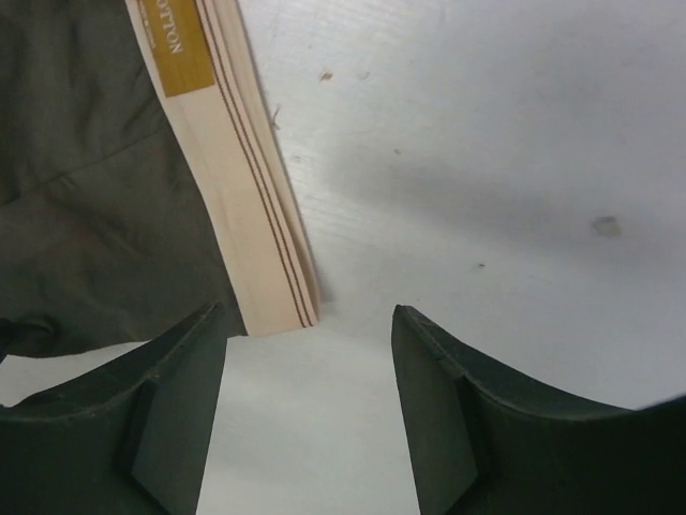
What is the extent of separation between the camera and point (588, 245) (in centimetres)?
20.1

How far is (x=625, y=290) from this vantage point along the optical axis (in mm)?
207

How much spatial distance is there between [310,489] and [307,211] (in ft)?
0.62

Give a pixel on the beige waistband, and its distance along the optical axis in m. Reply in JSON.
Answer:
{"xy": [236, 182], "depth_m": 0.216}

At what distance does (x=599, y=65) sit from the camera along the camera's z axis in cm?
17.3

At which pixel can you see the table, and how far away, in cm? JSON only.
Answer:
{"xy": [531, 161], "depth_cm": 19.1}

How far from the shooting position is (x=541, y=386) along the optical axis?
0.281 feet

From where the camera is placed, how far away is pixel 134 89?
0.660 ft

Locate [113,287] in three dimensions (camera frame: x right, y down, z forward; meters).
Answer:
(-0.122, 0.016, 0.239)

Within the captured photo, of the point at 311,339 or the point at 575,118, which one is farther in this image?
the point at 311,339

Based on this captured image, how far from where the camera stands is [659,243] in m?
0.20

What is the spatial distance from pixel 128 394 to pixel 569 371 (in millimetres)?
214

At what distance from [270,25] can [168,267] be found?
127 millimetres

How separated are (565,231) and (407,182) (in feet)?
0.23

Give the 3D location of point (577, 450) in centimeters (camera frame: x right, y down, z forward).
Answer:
(2.5, 2.0, 5.0)

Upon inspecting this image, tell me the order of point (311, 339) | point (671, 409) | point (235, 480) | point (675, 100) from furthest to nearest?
point (235, 480) > point (311, 339) > point (675, 100) > point (671, 409)

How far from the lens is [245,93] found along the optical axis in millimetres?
199

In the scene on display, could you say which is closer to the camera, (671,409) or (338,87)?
(671,409)

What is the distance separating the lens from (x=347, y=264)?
225 millimetres
